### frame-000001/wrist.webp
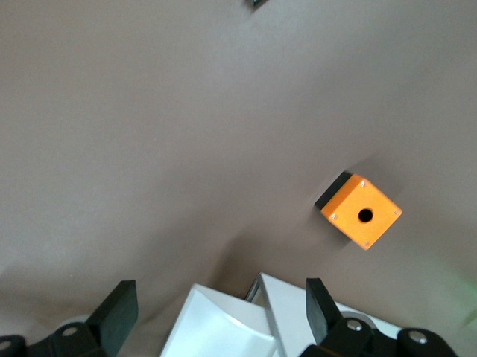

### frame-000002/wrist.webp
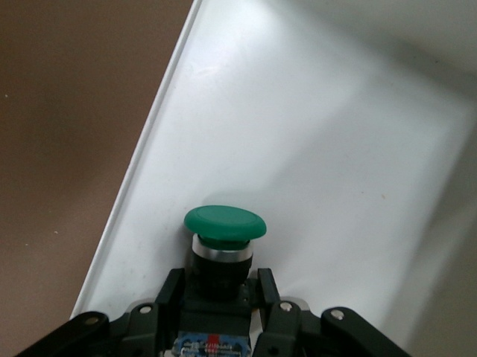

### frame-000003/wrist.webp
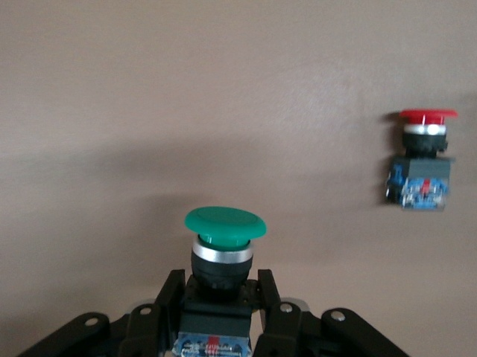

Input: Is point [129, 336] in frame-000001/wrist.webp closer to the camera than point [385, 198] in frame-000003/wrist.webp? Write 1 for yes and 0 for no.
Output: 0
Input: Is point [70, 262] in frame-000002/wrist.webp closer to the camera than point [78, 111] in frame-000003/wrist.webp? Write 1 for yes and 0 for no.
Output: 1
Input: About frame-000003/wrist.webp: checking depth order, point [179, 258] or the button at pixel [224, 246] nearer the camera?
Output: The button at pixel [224, 246].
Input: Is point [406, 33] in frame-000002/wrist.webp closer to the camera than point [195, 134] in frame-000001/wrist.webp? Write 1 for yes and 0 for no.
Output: 1
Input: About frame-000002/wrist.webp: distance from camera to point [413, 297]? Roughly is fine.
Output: Around 7 inches.
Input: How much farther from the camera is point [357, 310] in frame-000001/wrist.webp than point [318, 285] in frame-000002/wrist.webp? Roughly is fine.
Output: 12 inches.
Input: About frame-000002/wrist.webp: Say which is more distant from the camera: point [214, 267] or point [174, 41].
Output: Point [174, 41].
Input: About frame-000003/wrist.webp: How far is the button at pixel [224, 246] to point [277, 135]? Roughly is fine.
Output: Around 5 inches.
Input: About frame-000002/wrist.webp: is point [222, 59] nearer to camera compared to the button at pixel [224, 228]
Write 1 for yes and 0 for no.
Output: 0
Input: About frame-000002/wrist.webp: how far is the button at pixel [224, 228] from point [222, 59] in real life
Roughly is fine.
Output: Around 4 inches.
